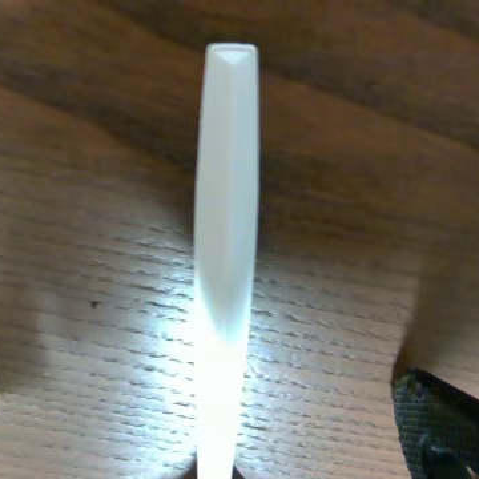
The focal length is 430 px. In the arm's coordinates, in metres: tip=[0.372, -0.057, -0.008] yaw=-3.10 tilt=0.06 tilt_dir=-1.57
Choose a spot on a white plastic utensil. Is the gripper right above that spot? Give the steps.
White plastic utensil: pixel (229, 161)
Where the gripper would land: (182, 382)
Offset right in the picture ≈ 0.008 m
Offset up in the picture ≈ 0.051 m
Picture right, in the arm's axes = (cos(yaw), sin(yaw)) = (cos(-3.10), sin(-3.10)) = (-0.999, -0.042)
Picture up, in the arm's axes = (-sin(yaw), cos(yaw)) = (0.042, -0.999)
Move = offset right × picture right + offset up × picture up = 0.008 × (-0.999, -0.042) + 0.051 × (0.042, -0.999) = (-0.006, -0.051) m
Target = tip + move = (0.372, -0.057) + (-0.006, -0.051) = (0.366, -0.108) m
Distance to move = √((-0.006)² + (-0.051)²) = 0.051 m
Lined up (within 0.02 m)? 0.051 ≥ 0.02, so no
